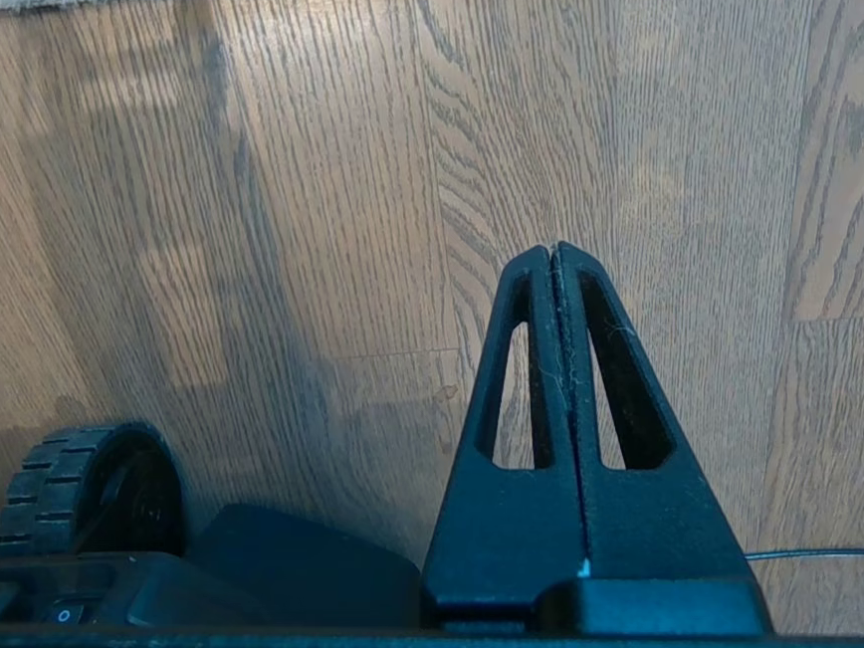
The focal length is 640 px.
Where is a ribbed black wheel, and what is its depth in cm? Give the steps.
Pixel: (93, 495)
Endpoints: (7, 491), (178, 487)
Span in pixels = √((178 − 7)² + (491 − 487)²) = 171 px
Real span ≈ 12.1 cm
Distance = focal length × real span ÷ span in pixels = 640 × 12.1 ÷ 171 = 45.3 cm
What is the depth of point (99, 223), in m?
0.463
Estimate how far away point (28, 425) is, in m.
0.535
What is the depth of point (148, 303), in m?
0.488
